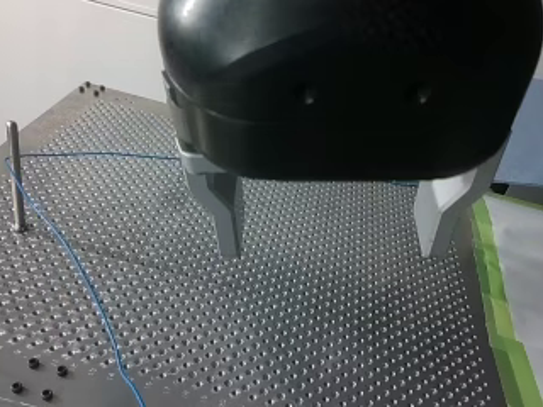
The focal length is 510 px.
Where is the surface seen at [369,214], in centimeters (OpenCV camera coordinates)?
(17.2, 1.9, 90.2)

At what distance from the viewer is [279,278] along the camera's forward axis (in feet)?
2.36

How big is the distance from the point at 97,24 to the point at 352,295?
1.17m

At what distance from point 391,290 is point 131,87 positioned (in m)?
1.13

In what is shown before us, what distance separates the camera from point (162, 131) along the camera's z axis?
995 mm

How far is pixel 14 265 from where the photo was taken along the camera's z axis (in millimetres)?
644

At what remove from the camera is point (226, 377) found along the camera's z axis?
0.57 m

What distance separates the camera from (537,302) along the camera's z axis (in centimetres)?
79.4

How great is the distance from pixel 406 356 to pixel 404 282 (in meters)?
0.15

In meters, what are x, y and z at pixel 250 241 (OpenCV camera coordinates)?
(-0.032, 0.058, 0.775)

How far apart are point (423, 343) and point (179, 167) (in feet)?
1.63

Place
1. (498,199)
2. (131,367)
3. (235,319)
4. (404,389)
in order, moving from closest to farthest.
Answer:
1. (131,367)
2. (404,389)
3. (235,319)
4. (498,199)

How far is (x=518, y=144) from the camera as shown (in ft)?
3.83

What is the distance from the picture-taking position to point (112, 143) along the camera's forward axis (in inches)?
36.40

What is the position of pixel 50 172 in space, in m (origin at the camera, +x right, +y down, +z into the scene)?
(-0.341, -0.048, 0.817)

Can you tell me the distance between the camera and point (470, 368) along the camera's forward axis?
648 millimetres

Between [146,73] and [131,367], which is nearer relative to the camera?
[131,367]

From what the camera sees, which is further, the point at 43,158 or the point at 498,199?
the point at 498,199

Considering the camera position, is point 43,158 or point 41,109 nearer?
point 43,158

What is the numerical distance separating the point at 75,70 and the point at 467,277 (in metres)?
1.29

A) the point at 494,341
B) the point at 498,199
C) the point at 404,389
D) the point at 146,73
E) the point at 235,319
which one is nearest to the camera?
the point at 404,389

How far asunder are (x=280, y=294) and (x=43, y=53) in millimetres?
1250

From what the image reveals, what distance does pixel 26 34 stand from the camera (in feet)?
5.09
